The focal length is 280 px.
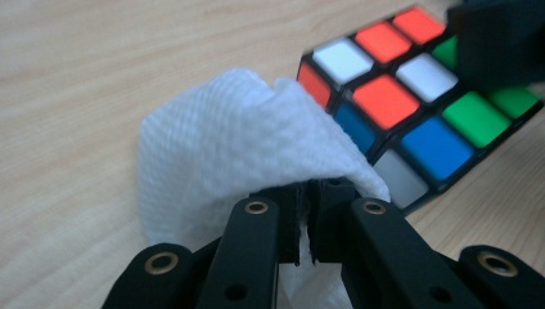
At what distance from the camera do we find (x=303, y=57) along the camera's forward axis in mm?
86

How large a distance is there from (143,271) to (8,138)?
123 millimetres

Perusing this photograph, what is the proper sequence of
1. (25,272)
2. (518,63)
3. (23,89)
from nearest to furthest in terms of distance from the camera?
(518,63) < (25,272) < (23,89)

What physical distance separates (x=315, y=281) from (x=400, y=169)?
0.137 feet

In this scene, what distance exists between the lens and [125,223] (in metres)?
0.112

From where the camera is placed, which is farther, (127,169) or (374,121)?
(127,169)

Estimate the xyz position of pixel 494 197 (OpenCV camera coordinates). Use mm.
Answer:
(106, 20, 132)

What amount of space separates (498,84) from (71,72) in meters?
0.185

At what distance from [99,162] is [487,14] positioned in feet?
0.485

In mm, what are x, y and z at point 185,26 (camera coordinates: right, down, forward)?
(-54, -79, 172)

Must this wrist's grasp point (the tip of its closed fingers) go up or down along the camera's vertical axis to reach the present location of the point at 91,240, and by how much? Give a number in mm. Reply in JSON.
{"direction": "down", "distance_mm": 26}

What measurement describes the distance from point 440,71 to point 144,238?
12.0 cm

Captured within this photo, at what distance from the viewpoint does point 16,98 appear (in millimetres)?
136

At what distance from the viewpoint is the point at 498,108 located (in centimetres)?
8.1

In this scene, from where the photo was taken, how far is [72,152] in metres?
0.125

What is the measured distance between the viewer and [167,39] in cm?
16.5

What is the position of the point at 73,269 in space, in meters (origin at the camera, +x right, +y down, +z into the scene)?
(-0.073, 0.042, 0.102)

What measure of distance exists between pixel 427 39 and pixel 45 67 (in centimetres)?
18.1

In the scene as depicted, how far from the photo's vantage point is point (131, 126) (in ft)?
0.439

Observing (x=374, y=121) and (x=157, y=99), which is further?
(x=157, y=99)

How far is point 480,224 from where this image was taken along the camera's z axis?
0.409ft

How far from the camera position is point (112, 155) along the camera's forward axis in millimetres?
126

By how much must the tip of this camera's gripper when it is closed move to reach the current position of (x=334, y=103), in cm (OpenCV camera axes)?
(0.9, -2.2, -3.1)

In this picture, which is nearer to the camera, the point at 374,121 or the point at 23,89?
the point at 374,121

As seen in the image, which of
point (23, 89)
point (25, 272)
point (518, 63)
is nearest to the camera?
point (518, 63)

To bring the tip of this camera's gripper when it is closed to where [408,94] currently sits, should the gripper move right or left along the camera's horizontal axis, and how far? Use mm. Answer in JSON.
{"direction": "right", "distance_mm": 30}

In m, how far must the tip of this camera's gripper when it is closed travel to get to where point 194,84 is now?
0.078
